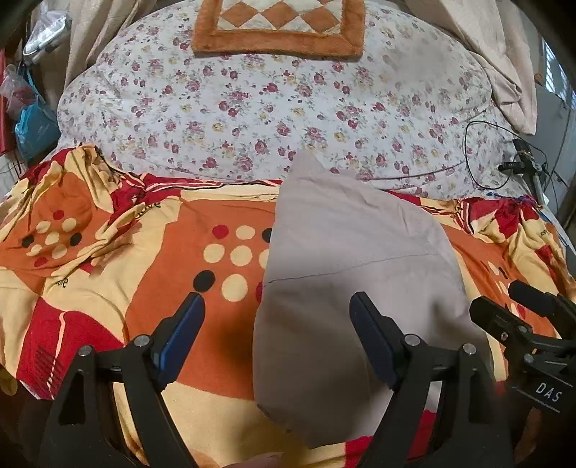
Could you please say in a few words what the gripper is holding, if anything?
Nothing visible between its fingers

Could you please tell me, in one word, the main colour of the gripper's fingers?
Black

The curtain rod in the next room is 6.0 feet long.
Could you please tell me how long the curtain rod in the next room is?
6.0 feet

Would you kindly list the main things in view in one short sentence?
There is a greyish piece of fabric, a patterned orange, red and yellow blanket, a floral-print cover, some hanging beige cloth, plastic bags, a black cable and parts of black robotic grippers.

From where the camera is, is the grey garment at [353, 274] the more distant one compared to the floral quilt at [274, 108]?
no

